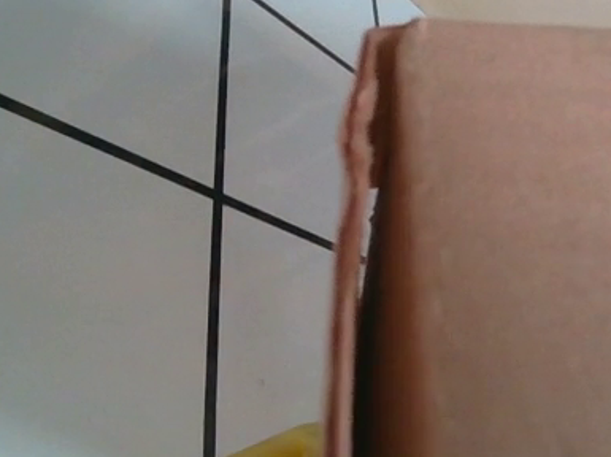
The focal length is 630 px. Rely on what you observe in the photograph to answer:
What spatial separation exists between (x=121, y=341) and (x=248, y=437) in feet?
0.149

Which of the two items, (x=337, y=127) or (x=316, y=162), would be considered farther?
(x=337, y=127)

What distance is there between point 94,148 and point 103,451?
79 mm

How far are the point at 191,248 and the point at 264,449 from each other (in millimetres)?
109

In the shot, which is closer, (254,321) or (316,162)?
(254,321)

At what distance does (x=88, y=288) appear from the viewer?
0.512 feet

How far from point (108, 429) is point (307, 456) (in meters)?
0.082

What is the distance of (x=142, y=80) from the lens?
0.195 m

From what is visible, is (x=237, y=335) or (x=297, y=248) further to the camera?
(x=297, y=248)

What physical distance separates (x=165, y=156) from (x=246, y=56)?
68 millimetres

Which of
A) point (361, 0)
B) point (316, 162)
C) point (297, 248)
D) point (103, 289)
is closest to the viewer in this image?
point (103, 289)

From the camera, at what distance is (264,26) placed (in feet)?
0.837

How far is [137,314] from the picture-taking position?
0.536 feet

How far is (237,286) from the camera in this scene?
0.192m

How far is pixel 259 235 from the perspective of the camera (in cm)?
20.8

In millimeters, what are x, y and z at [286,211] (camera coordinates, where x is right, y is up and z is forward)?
(-7, 6, 222)

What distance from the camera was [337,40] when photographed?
295 millimetres

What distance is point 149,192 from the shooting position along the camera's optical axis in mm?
181

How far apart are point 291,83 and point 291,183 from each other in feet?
0.159

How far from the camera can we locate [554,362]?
0.048m

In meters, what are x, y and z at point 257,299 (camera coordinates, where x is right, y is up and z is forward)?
(-0.015, -0.022, 0.196)

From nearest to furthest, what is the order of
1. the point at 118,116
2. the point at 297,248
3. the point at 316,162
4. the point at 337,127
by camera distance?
the point at 118,116 < the point at 297,248 < the point at 316,162 < the point at 337,127

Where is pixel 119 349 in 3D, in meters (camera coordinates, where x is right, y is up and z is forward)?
(-0.046, -0.030, 0.156)
